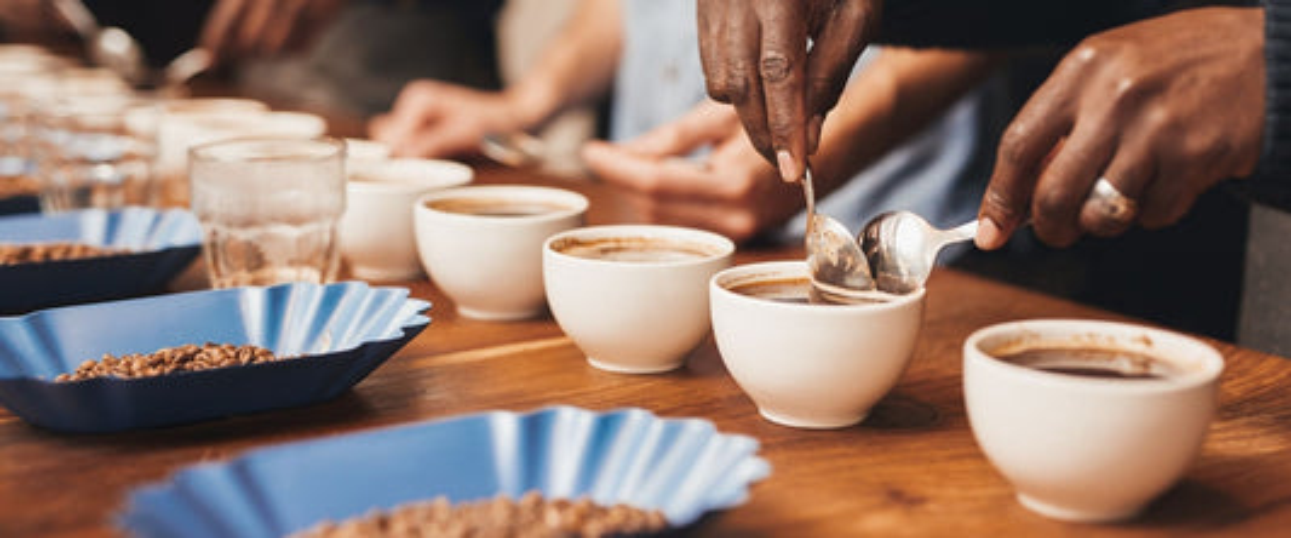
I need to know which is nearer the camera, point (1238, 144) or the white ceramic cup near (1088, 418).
The white ceramic cup near (1088, 418)
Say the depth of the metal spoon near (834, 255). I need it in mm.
Approx. 883 millimetres
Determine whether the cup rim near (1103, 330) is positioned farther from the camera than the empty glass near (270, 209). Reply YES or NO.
NO
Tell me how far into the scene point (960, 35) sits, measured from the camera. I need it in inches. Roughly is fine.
Approx. 50 inches
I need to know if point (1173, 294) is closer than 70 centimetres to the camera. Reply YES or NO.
NO
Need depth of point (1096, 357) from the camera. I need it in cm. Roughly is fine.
Approx. 77 centimetres
